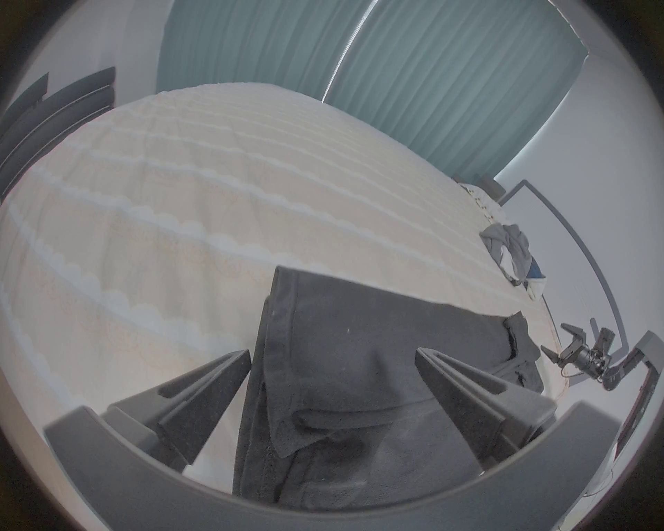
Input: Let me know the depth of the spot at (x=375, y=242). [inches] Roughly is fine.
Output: 9 in
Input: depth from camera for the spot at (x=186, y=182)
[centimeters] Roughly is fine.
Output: 15 cm
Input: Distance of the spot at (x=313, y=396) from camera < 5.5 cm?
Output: no
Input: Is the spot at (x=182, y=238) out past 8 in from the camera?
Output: no
